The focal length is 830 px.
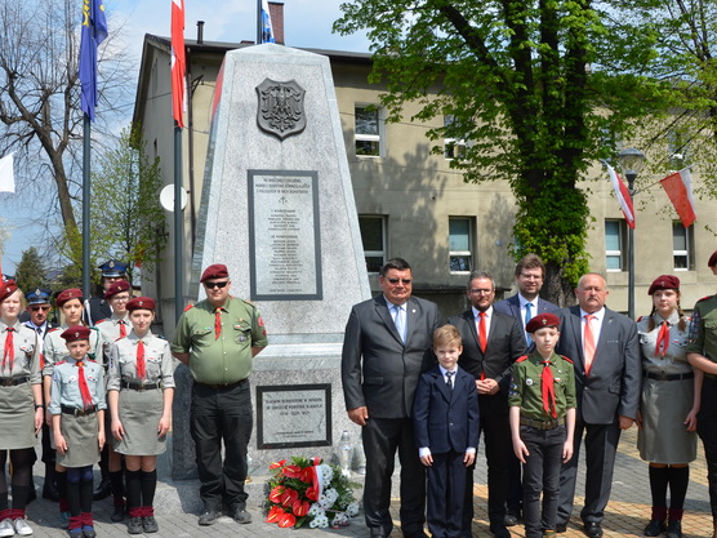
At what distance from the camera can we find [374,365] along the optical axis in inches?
222

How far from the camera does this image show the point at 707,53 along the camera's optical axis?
66.4 feet

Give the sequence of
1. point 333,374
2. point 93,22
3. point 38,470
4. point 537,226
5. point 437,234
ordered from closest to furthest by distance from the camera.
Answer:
1. point 333,374
2. point 38,470
3. point 93,22
4. point 537,226
5. point 437,234

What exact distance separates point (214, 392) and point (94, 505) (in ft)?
5.64

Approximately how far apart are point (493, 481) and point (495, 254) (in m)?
21.3

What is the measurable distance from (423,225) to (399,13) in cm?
902

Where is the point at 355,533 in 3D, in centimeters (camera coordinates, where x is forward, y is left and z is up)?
(593, 2, -189)

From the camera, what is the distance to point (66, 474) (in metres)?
5.92

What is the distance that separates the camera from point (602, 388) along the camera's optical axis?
19.3ft

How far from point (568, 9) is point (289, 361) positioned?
11110 mm

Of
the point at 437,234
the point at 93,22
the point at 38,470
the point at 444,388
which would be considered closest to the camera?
the point at 444,388

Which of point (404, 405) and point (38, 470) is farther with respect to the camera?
point (38, 470)

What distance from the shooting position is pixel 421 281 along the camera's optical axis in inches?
996

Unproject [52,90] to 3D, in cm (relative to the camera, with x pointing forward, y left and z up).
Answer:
(3010, 1122, 652)

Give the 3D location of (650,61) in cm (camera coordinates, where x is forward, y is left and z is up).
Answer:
(1710, -588, 419)

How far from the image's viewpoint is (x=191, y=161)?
23659 millimetres

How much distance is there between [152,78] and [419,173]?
1195 centimetres

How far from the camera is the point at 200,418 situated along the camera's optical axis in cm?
603

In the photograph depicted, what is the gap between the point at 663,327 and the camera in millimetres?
5975

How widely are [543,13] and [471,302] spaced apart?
457 inches

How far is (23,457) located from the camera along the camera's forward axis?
6.17 metres

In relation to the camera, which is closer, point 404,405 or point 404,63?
point 404,405

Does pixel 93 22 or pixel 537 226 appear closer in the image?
pixel 93 22
